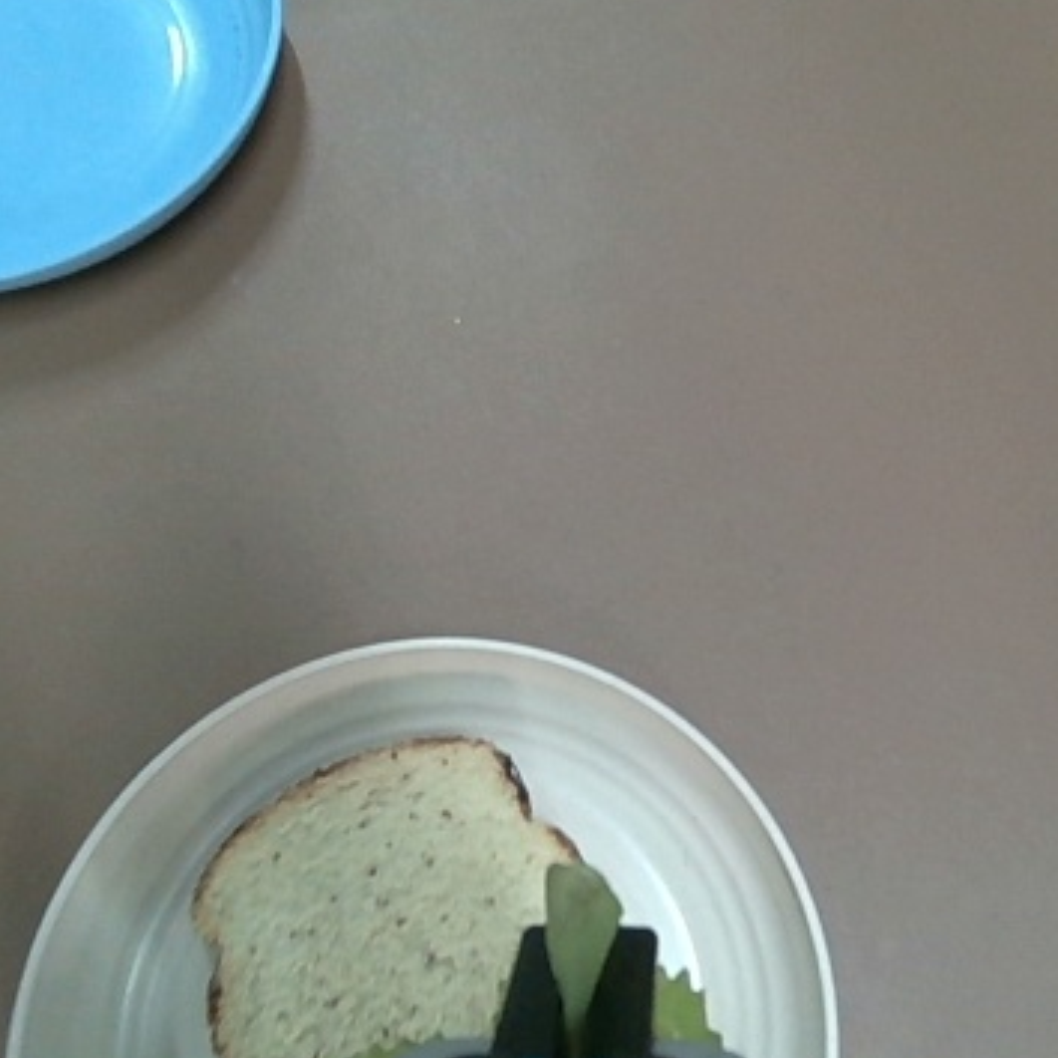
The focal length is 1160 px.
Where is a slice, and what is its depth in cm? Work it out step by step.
Location: (360, 913)
Edge pixels: (208, 943), (574, 857)
Apparent span = √((574 - 208)² + (943 - 857)²) = 376 px
Actual span ≈ 9.5 cm
Distance = focal length · actual span / apparent span = 1160 · 9.5 / 376 = 29.3 cm
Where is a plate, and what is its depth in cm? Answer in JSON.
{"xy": [109, 1047], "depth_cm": 28.3}
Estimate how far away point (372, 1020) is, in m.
0.288
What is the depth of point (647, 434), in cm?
36.5
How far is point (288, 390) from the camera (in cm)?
36.0
